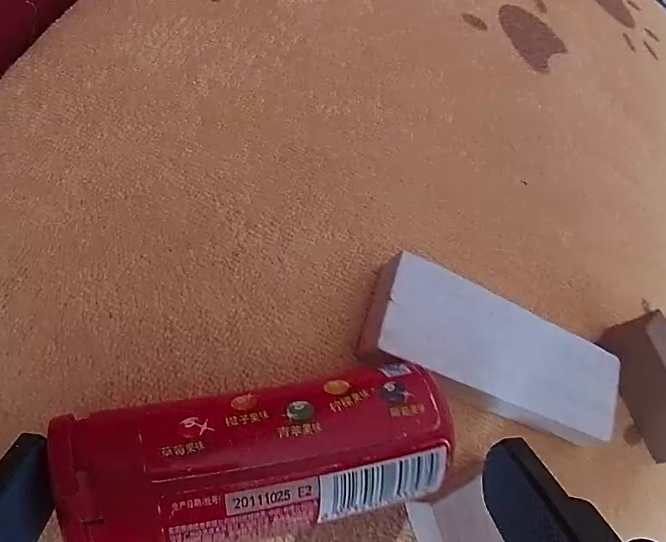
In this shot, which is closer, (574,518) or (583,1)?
(574,518)

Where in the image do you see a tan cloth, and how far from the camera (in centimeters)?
(269,151), 15.7 centimeters

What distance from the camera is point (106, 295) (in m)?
0.13

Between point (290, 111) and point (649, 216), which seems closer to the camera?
point (290, 111)

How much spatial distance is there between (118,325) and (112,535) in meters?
0.06

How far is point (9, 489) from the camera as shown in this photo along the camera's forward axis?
78 millimetres

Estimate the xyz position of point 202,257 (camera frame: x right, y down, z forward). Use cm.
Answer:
(-3.5, -0.4, 14.0)

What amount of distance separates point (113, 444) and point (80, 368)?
3.4cm

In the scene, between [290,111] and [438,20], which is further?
[438,20]

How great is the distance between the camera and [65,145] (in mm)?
136

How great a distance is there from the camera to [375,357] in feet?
0.46

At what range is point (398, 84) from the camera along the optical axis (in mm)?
184

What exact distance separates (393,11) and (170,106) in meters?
0.10

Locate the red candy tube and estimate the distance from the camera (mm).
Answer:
[247,463], 101 mm

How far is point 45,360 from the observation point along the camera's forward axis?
0.12 metres

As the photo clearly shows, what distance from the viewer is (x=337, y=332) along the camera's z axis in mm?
146

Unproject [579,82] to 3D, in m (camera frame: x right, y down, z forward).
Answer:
(0.121, -0.090, 0.227)

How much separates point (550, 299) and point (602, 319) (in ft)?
0.09

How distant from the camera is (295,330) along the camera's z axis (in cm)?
14.2
